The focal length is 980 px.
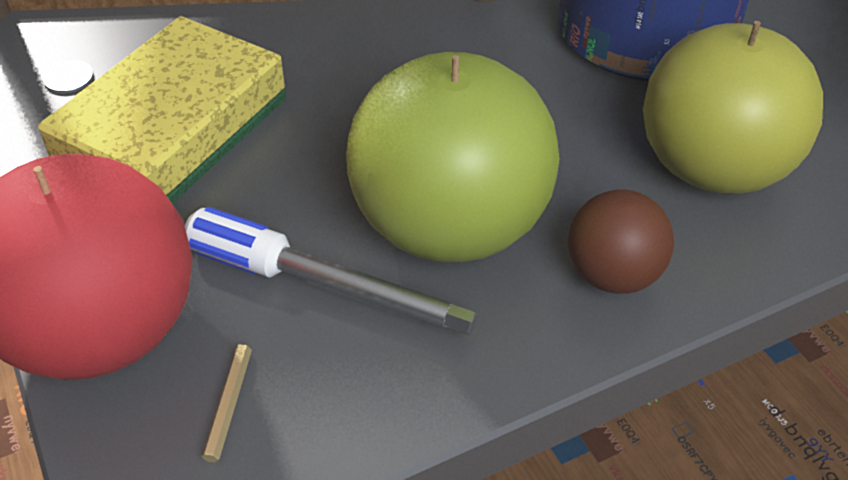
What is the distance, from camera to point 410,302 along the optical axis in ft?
1.195

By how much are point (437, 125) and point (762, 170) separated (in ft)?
0.446

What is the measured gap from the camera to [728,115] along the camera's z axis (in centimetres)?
37.6

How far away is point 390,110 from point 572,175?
11.0 cm

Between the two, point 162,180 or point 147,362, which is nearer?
point 147,362

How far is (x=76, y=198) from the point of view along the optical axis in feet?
1.041

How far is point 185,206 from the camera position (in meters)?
0.416

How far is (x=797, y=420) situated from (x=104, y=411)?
0.990 m

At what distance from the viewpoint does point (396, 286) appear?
1.209ft

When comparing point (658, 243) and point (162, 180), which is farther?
point (162, 180)

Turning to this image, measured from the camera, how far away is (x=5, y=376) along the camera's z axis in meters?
1.194

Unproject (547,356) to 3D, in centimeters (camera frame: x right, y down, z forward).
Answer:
(4.6, 4.3, 36.4)

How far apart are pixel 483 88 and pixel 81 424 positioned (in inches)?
7.26

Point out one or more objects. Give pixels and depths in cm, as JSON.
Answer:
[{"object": "sponge", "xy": [171, 105], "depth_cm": 41.9}]

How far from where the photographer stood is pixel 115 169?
13.15 inches

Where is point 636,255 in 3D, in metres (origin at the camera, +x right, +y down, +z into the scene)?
(0.077, 0.006, 0.357)

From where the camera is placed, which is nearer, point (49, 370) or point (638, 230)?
point (49, 370)

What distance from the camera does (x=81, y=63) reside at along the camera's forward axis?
47.8 cm
